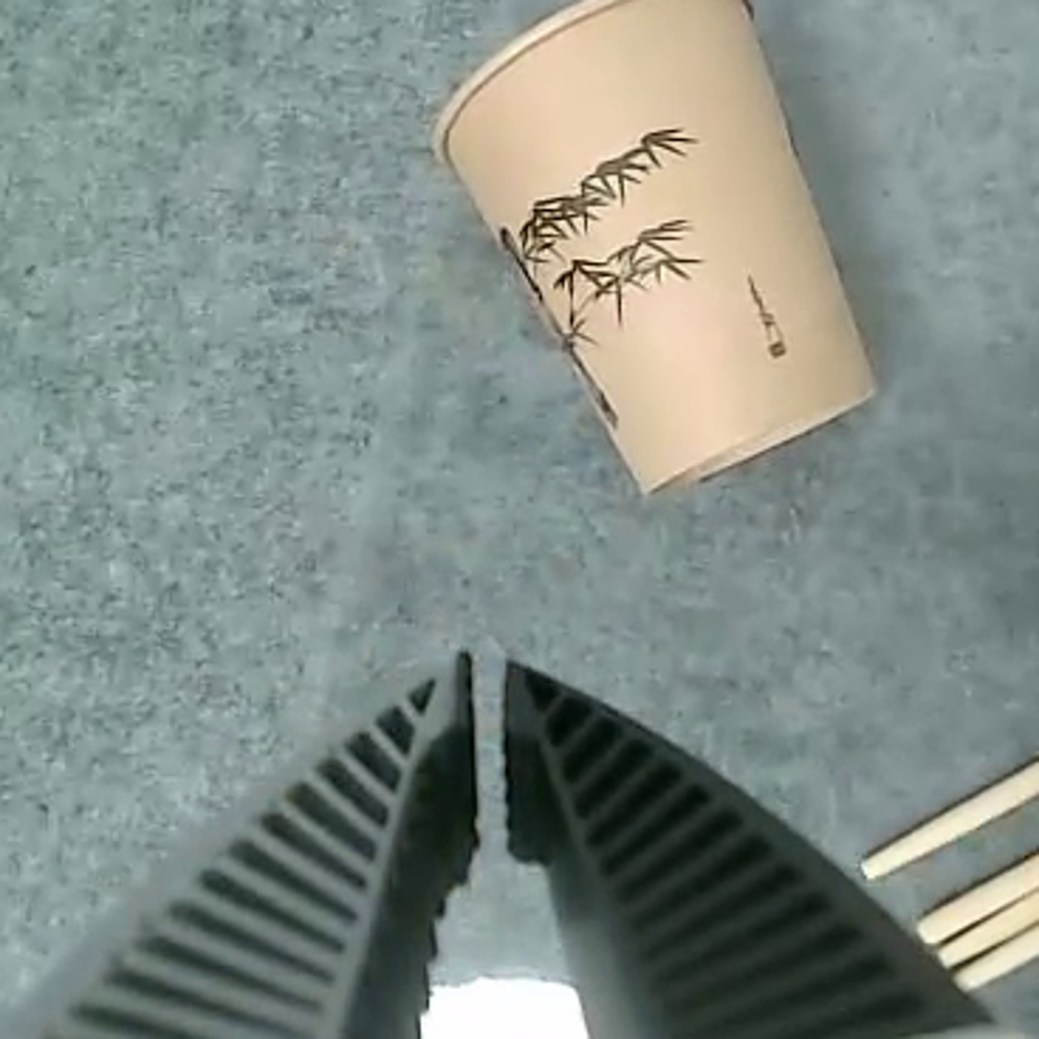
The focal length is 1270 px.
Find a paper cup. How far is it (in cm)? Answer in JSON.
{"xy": [619, 151], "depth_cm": 24.1}
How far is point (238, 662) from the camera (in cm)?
30.4
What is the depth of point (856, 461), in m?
0.290
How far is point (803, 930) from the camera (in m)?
0.090
